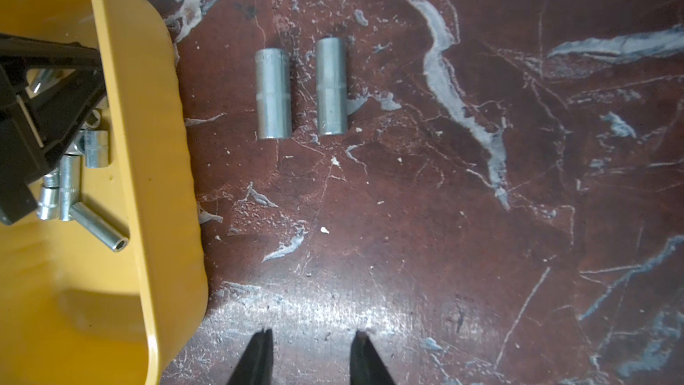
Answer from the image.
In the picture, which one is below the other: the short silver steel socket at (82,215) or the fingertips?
the fingertips
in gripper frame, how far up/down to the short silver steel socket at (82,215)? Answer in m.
0.036 down
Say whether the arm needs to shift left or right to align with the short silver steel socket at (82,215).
left
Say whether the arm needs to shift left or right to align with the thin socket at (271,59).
left
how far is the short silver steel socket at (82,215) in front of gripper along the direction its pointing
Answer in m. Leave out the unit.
0.122
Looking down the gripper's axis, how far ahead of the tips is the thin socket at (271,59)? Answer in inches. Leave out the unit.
4.5
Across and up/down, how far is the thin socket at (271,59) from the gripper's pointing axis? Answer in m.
0.022 left and 0.066 up
